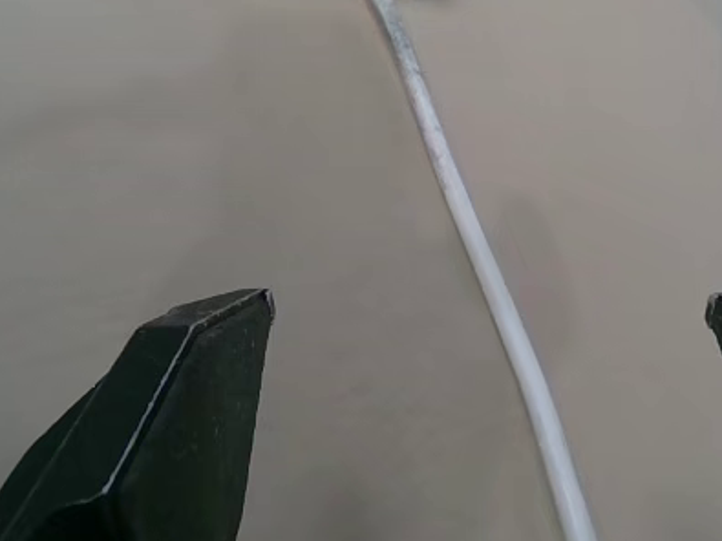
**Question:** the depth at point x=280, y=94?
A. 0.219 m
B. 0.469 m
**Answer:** A

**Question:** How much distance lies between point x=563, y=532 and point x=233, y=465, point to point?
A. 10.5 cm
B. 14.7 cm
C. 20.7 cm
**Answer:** A

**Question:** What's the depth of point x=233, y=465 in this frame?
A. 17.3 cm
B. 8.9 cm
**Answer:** B

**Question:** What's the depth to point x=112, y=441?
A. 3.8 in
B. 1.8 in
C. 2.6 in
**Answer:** C

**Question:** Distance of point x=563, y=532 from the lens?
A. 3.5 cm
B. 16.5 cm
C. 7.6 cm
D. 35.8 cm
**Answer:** B

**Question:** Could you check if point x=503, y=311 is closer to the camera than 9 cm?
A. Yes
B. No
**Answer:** B

